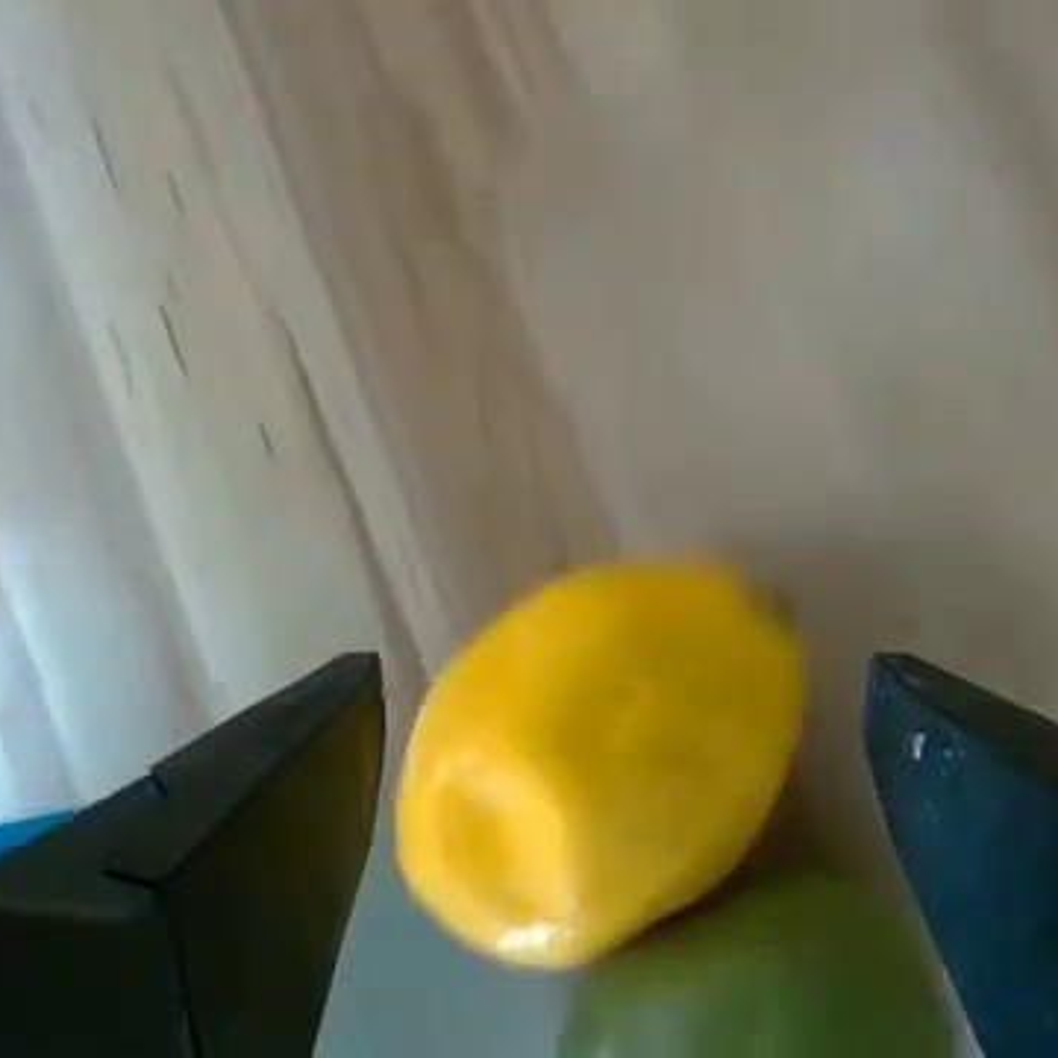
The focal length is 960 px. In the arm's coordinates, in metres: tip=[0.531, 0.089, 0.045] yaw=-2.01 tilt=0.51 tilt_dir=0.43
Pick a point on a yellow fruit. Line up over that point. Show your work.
Yellow fruit: at (639, 792)
Going straight down, the gripper lands at: (725, 650)
Error right in the image ≈ 0.000 m
Error up in the image ≈ -0.011 m
Image right, in the arm's axes = (cos(yaw), sin(yaw)) = (cos(-2.01), sin(-2.01)) = (-0.425, -0.905)
Image up, in the arm's axes = (-sin(yaw), cos(yaw)) = (0.905, -0.425)
Move = error right * image right + error up * image up = 0.000 * (-0.425, -0.905) + (-0.011) * (0.905, -0.425) = (-0.010, 0.005) m
Target = tip + move = (0.531, 0.089) + (-0.010, 0.005) = (0.521, 0.094) m
Length of the move = sqrt((-0.010)^2 + 0.005^2) = 0.011 m
Lined up to begin with (within 0.02 m)? 0.011 < 0.02, so yes
